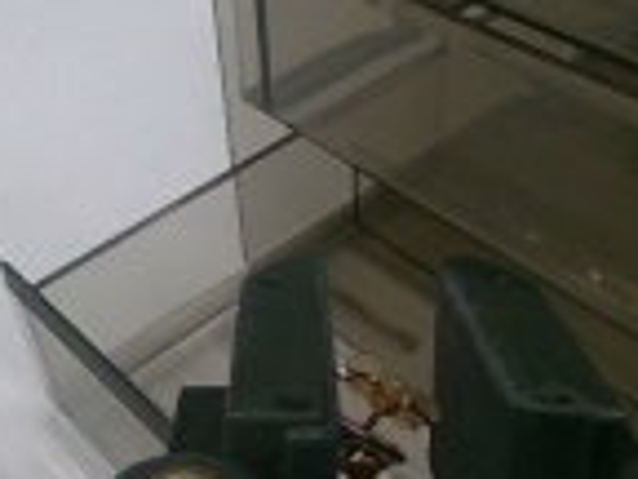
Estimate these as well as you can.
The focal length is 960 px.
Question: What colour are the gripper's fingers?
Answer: Dark green-grey, nearly black.

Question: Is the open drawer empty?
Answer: No.

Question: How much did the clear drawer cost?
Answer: Can't tell from the photo.

Question: How much farther from the viewer is the bottom drawer located at (179, 294) than the spot at (374, 139)?
Answer: Close to 2 centimeters.

